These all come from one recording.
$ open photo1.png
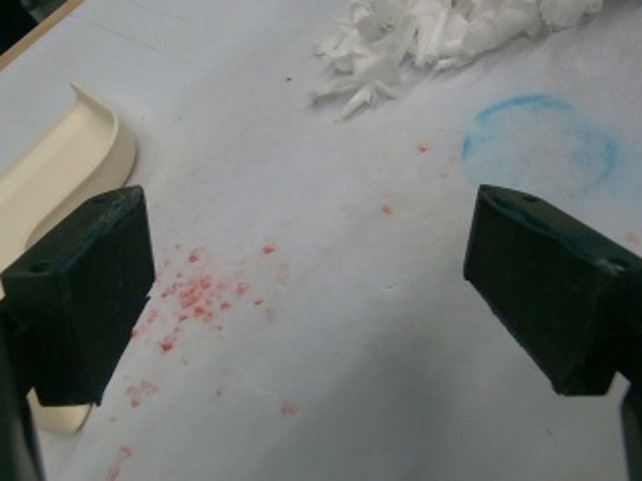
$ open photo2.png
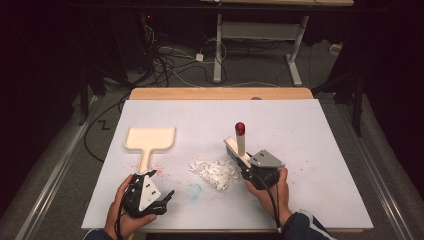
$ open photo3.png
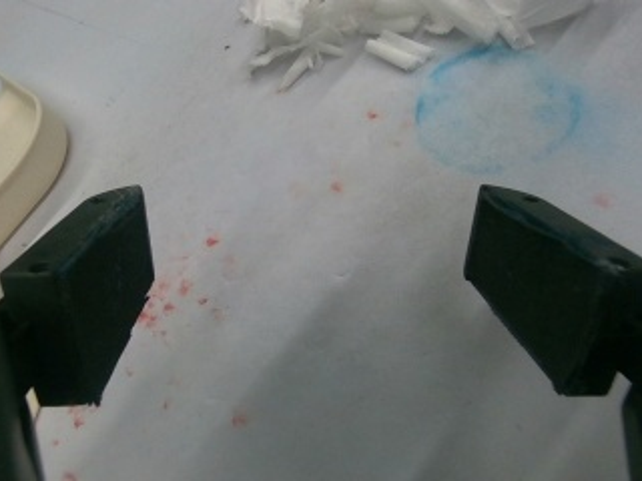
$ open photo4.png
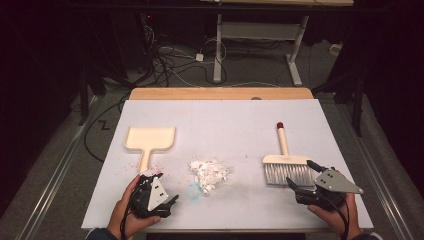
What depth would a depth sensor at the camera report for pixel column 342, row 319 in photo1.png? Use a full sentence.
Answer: The camera sees pixel column 342, row 319 in photo1.png at a depth of 142 mm.
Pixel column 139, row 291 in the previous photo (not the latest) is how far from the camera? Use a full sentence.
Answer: The estimated depth of pixel column 139, row 291 in the previous photo (not the latest) from the camera is 99 mm.
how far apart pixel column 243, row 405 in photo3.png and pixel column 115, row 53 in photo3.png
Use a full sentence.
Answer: The estimated distance from pixel column 115, row 53 in photo3.png to pixel column 243, row 405 in photo3.png is 197 mm.
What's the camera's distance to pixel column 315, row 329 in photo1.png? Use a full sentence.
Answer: Pixel column 315, row 329 in photo1.png sits 142 mm from the camera.
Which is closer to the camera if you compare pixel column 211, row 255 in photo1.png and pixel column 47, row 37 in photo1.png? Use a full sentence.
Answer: Of pixel column 211, row 255 in photo1.png and pixel column 47, row 37 in photo1.png, the shallower in depth is pixel column 211, row 255 in photo1.png.
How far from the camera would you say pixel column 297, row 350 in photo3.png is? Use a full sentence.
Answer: In camera coordinates, pixel column 297, row 350 in photo3.png has a depth of 123 mm.
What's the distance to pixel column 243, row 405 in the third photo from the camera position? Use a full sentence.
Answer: The camera sees pixel column 243, row 405 in the third photo at a depth of 120 mm.
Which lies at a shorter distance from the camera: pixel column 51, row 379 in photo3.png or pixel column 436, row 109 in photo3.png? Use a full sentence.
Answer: Comparing pixel column 51, row 379 in photo3.png and pixel column 436, row 109 in photo3.png, the smaller distance from the camera belongs to pixel column 51, row 379 in photo3.png.
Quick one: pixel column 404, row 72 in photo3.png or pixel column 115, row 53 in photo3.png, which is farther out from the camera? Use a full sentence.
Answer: Of pixel column 115, row 53 in photo3.png and pixel column 404, row 72 in photo3.png, the more distant from the viewpoint is pixel column 115, row 53 in photo3.png.
